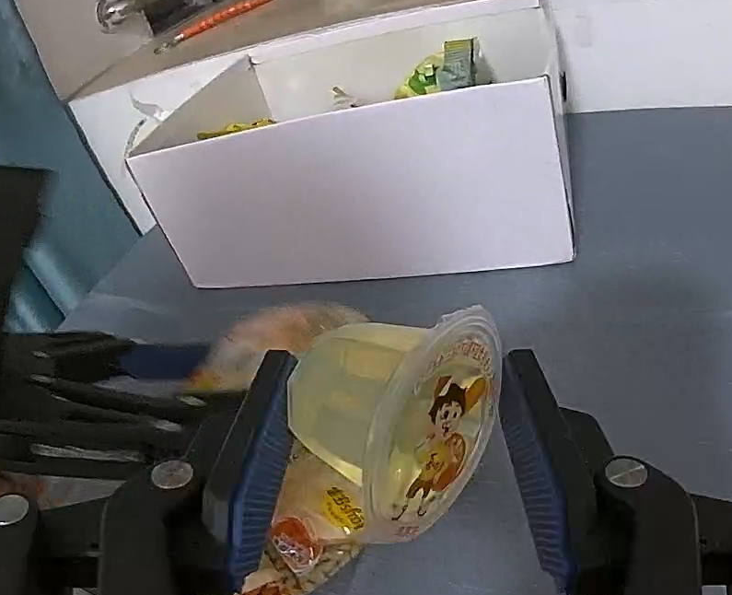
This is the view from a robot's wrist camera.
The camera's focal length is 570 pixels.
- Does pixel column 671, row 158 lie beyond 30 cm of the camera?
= yes
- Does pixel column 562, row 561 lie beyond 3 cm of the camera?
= yes
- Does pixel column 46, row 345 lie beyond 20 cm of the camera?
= yes
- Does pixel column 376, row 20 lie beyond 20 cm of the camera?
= yes
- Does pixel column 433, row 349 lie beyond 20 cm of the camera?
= no
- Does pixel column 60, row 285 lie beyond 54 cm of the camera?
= yes
